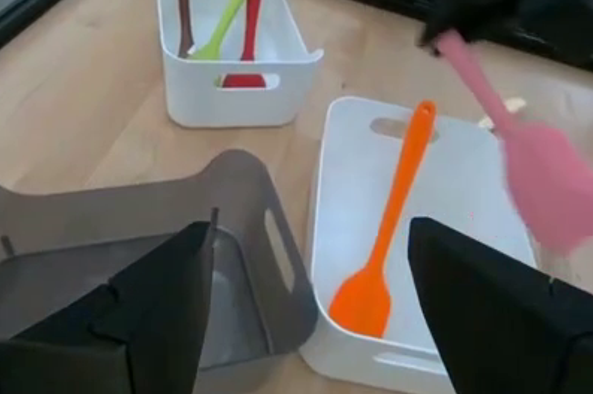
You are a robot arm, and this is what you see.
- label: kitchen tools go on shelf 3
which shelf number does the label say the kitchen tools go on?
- the label says they go on shelf 3.
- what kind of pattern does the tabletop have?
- it has a light wood grain pattern.
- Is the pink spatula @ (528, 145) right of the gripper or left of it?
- Right, I think.
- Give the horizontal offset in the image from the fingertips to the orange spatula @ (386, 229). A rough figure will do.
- It's 8 cm to the right.
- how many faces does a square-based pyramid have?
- a square-based pyramid has five faces.
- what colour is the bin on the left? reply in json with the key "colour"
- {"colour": "grey-brown"}
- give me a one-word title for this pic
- spatulas
